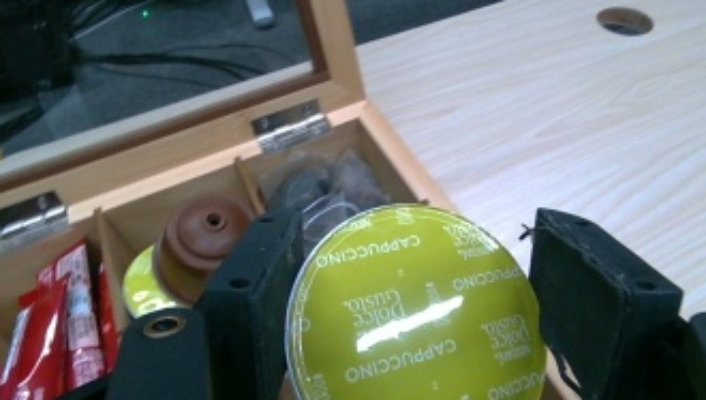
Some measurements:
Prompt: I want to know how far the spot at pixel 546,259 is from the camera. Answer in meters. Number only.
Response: 0.090

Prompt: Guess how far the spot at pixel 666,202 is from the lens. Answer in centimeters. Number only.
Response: 29.5

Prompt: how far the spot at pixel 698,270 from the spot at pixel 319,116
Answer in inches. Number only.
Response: 9.5

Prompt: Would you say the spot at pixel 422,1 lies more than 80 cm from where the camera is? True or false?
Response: True

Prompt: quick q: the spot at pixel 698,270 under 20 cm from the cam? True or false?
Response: False

